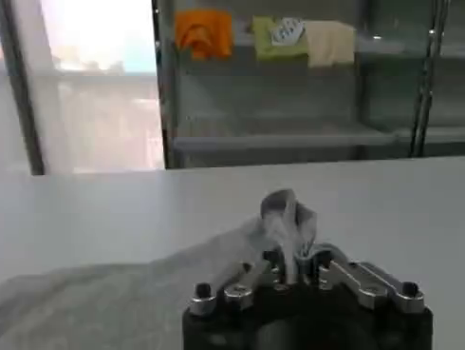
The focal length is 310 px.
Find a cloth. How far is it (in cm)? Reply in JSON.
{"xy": [204, 27], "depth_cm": 99.9}
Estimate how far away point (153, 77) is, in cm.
155.1
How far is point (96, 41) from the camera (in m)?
1.46
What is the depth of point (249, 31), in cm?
110.6
